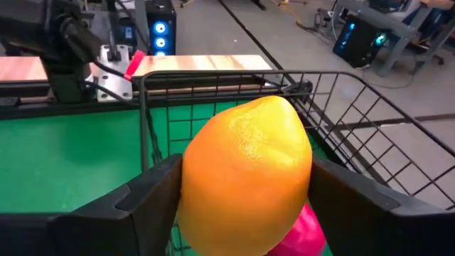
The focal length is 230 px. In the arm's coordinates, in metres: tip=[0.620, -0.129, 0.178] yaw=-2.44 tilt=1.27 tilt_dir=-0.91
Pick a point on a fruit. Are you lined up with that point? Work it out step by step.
Fruit: at (247, 176)
Spot straight below the gripper: (248, 167)
Error right in the image ≈ -0.005 m
Error up in the image ≈ -0.017 m
Image right, in the arm's axes = (cos(yaw), sin(yaw)) = (cos(-2.44), sin(-2.44)) = (-0.764, -0.645)
Image up, in the arm's axes = (-sin(yaw), cos(yaw)) = (0.645, -0.764)
Move = error right × image right + error up × image up = -0.005 × (-0.764, -0.645) + (-0.017) × (0.645, -0.764) = (-0.007, 0.016) m
New position = tip + move = (0.620, -0.129) + (-0.007, 0.016) = (0.613, -0.113) m
Distance to move = √((-0.007)² + 0.016²) = 0.017 m
Lined up (within 0.02 m)? 0.017 < 0.02, so yes
